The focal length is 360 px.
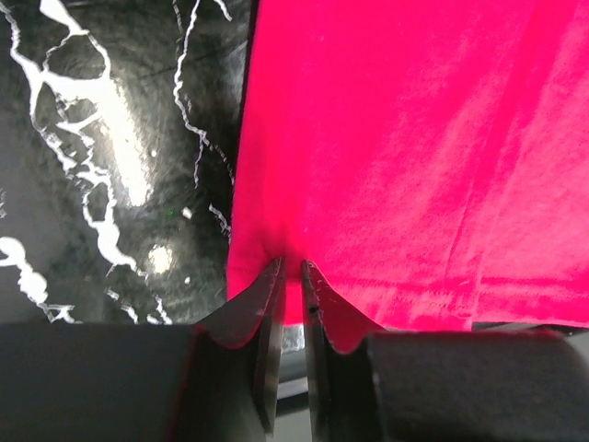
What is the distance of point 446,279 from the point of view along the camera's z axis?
16.4 centimetres

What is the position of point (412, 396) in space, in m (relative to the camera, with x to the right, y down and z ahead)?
(0.010, 0.015, 0.031)

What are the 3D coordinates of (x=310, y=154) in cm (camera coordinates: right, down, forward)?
(0.5, -2.6, 13.3)

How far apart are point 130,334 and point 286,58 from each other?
4.25 inches

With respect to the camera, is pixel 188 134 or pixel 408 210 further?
pixel 408 210

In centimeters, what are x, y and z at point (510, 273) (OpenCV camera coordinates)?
(10.3, 2.4, 17.0)

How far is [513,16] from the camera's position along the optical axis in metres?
0.129

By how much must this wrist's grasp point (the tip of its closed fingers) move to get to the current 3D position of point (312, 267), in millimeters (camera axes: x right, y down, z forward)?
(8, -3, -15)

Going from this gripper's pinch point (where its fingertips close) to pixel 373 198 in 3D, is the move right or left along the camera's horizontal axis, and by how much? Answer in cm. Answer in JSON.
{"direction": "right", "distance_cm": 3.3}

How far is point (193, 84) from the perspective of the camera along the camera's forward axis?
0.120 meters

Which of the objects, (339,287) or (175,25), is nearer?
(175,25)

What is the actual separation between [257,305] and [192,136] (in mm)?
67

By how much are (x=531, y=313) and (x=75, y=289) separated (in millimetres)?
207

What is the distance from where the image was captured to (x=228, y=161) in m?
0.133

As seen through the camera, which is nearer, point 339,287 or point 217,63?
point 217,63

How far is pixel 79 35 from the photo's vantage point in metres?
0.108

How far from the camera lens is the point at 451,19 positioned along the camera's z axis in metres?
0.124

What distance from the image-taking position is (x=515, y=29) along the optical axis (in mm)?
131

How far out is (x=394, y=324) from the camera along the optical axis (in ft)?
0.548

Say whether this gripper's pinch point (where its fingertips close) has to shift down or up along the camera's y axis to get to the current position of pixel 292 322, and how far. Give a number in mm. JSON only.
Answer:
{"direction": "down", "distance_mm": 24}

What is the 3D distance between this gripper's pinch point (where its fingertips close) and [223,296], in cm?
3.2

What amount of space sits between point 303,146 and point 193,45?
49 mm

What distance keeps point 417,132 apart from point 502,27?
1.87 inches

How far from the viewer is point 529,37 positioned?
13.3 centimetres

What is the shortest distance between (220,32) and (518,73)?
0.112m
